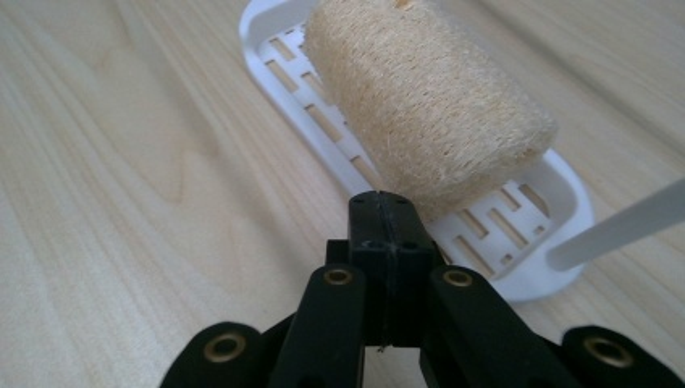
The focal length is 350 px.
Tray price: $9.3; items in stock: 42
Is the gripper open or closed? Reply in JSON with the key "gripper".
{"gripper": "closed"}
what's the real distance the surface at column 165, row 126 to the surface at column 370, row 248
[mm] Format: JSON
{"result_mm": 113}
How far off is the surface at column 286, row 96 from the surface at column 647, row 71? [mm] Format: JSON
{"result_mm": 173}
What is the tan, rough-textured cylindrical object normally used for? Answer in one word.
Scrubbing
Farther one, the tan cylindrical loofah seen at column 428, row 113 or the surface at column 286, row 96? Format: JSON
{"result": "surface at column 286, row 96"}
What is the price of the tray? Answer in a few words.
$9.3
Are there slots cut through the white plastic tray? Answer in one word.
Yes
